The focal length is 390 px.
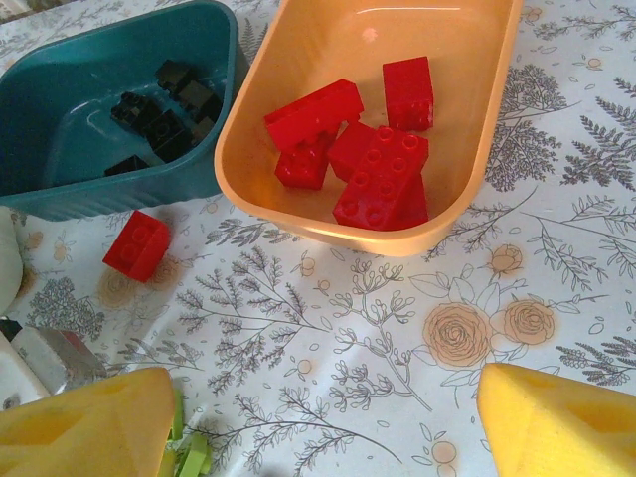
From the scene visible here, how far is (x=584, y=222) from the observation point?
0.24 meters

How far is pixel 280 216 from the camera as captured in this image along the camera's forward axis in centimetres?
21.9

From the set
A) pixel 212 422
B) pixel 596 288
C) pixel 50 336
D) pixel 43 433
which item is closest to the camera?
pixel 43 433

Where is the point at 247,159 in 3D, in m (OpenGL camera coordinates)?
(-0.051, 0.055, -0.271)

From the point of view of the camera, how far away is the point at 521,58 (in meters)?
0.29

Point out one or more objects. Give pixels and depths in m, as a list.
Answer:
- loose red brick (137, 245): 0.295 m
- teal tray (90, 110): 0.397 m

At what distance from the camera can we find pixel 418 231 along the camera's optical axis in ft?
0.64

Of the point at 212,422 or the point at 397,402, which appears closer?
the point at 397,402

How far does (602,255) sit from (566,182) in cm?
5.2

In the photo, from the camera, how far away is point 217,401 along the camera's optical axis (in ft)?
0.84

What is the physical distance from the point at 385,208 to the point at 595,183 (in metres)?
0.14

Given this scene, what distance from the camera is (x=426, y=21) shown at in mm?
321

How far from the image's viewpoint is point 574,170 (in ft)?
0.82

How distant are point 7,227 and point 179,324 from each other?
20.3 centimetres

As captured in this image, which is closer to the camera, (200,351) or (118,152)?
(200,351)

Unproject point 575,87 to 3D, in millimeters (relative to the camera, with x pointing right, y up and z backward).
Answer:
(180, 106, -270)

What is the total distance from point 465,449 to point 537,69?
0.26m

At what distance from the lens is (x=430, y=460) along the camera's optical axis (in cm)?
21.3
